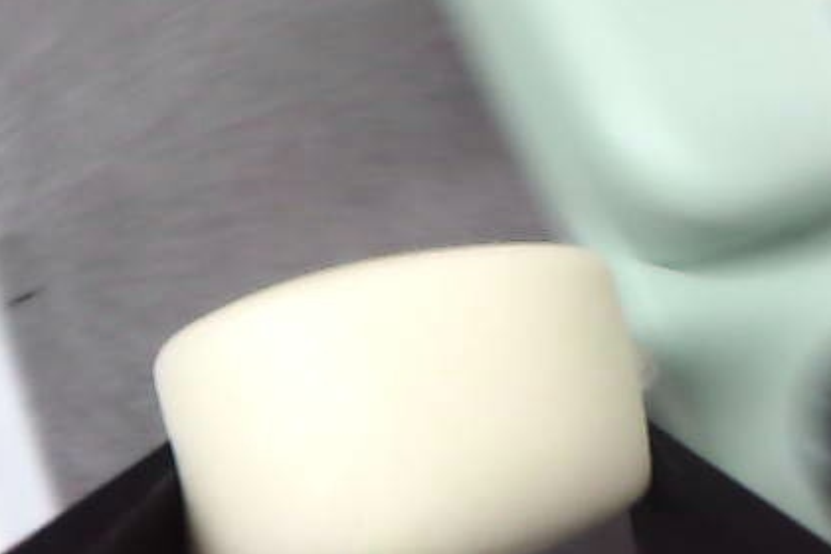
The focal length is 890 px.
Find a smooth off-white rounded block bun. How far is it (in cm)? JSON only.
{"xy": [396, 422], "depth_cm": 8.8}
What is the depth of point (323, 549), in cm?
8.7
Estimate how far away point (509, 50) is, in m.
0.186
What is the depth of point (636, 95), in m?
0.164
